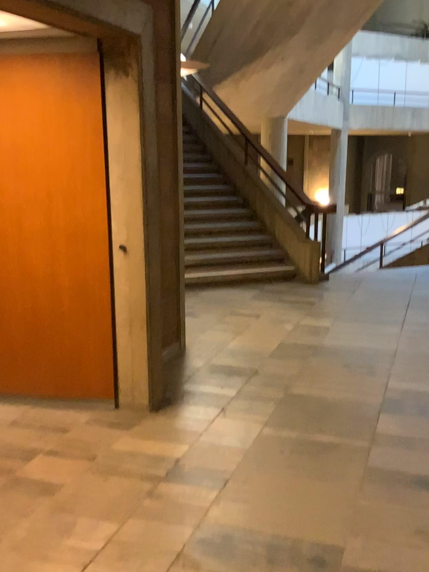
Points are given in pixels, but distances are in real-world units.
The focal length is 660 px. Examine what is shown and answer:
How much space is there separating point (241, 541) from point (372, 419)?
148 cm

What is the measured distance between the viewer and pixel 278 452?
341 cm

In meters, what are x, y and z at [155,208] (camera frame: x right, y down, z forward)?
(-0.33, -0.44, 3.77)

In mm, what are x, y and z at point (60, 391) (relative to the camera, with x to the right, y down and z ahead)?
(-924, 638, 3967)

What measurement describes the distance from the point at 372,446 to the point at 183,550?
52.8 inches

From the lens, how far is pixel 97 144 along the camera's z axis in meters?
3.64

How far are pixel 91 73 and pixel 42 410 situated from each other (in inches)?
77.4

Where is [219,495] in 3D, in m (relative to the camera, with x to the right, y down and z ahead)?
(0.03, 0.96, 2.97)

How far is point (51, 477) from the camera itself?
3169 millimetres

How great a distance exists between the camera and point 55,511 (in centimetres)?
286

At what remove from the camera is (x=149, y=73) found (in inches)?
145

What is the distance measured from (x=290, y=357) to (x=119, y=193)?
1995 mm

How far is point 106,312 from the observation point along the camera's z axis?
379cm

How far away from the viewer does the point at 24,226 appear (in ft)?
12.4

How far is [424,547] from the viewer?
8.36 ft

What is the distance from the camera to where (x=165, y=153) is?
379 centimetres

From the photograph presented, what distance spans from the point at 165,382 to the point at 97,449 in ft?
2.26
